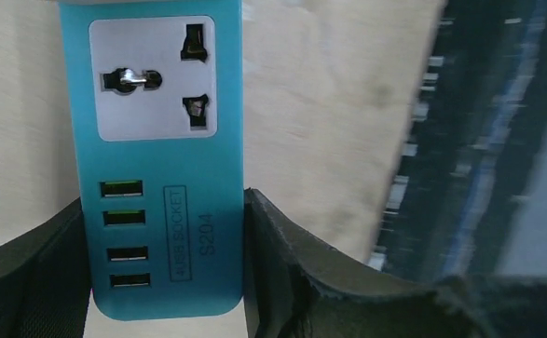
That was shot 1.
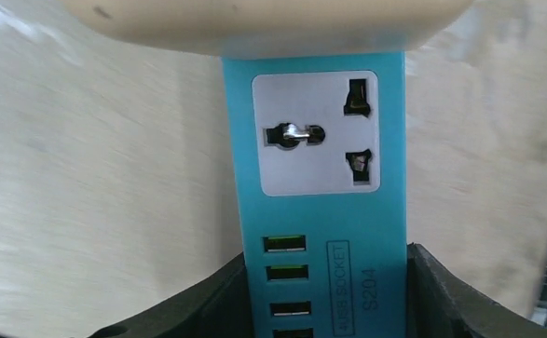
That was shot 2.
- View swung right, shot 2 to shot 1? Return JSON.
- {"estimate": "yes"}
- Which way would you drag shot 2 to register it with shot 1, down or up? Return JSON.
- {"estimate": "up"}
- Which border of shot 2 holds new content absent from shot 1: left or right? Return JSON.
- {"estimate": "left"}
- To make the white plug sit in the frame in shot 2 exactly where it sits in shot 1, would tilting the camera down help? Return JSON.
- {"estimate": "yes"}
